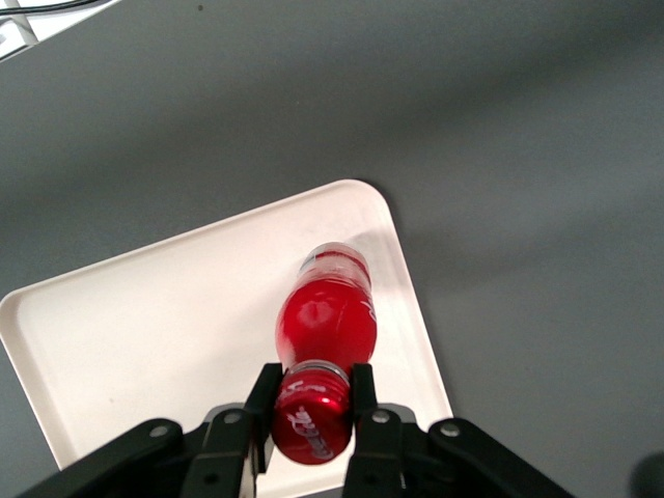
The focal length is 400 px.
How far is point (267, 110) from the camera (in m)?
0.329
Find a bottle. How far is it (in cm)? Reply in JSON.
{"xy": [326, 321], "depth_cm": 17.9}
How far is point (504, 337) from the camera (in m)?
0.348
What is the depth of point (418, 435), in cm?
10.7
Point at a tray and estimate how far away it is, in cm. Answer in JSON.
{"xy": [160, 329], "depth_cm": 36.5}
